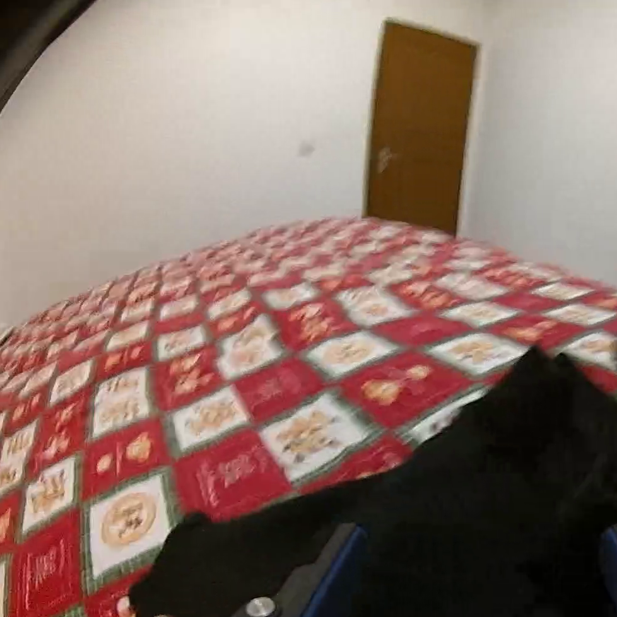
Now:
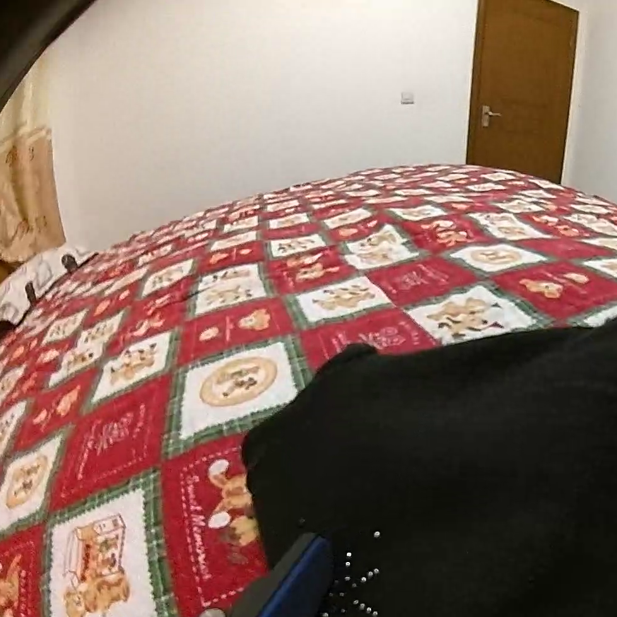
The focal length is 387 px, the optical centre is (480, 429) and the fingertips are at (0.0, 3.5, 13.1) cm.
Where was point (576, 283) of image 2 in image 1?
[413, 381]
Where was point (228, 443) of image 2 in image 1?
[127, 582]
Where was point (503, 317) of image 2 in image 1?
[339, 433]
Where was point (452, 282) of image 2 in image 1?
[303, 391]
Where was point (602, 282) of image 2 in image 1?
[441, 374]
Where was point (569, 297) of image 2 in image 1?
[404, 400]
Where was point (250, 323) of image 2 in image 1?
[135, 452]
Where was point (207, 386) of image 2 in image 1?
[105, 524]
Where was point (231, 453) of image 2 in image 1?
[130, 591]
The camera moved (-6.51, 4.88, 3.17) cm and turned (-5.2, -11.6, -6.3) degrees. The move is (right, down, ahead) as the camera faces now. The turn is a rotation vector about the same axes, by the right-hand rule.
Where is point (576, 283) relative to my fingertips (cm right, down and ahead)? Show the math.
Same point in image 1: (413, 381)
Lens distortion: too large to triangulate
Depth ≈ 31.1 cm
Right of the camera ≈ 8.3 cm
Down from the camera ≈ -12.6 cm
Offset = (right, down, depth) - fingertips = (8.3, -12.6, 31.1) - (0.0, 3.5, 13.1) = (8.3, -16.1, 18.0) cm
If I closed now, would that point be between the fingertips? no
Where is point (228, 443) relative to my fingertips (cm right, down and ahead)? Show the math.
Same point in image 1: (127, 582)
Lens distortion: too large to triangulate
Depth ≈ 16.4 cm
Right of the camera ≈ -12.6 cm
Down from the camera ≈ 0.7 cm
Offset = (right, down, depth) - fingertips = (-12.6, 0.7, 16.4) - (0.0, 3.5, 13.1) = (-12.6, -2.8, 3.3) cm
If I closed now, would that point be between the fingertips? no
